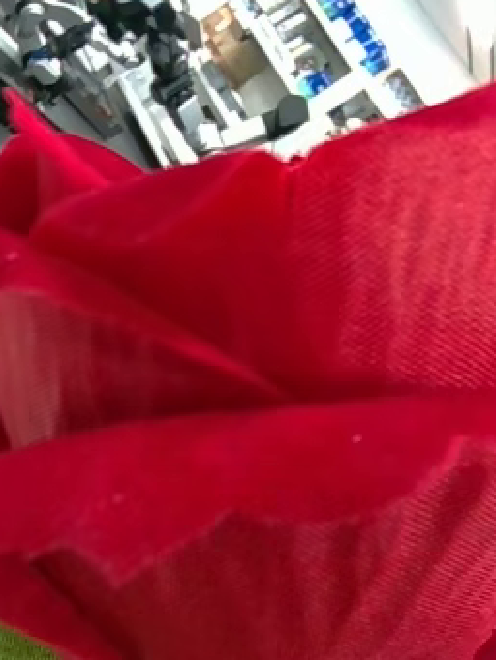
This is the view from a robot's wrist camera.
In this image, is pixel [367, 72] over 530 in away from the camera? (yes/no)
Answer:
no
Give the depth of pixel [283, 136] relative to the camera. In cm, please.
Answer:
The depth is 246.1 cm.
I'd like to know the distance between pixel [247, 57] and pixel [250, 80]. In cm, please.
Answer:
About 18.9 cm apart.
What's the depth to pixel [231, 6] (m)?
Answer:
Its depth is about 5.992 m.
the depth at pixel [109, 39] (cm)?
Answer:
The depth is 395.5 cm.
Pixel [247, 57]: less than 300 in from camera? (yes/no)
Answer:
yes
